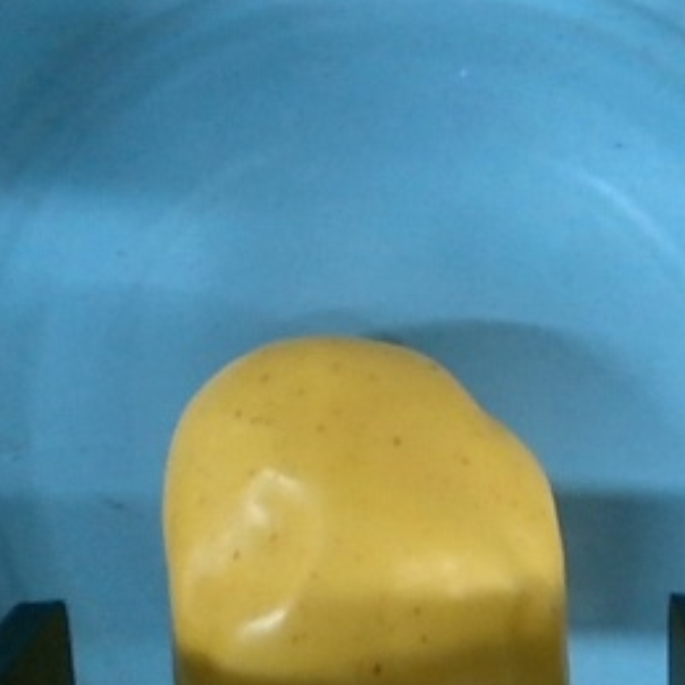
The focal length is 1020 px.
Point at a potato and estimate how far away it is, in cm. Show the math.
Pixel: (368, 610)
Edges: (171, 610), (565, 610)
Size in pixels = 565 - 171 = 394 px
True size ≈ 5.3 cm
Depth = focal length × true size / size in pixels = 1020 × 5.3 / 394 = 13.7 cm
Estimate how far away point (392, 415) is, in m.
0.14
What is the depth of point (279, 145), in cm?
16.1
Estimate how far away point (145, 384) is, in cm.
17.2
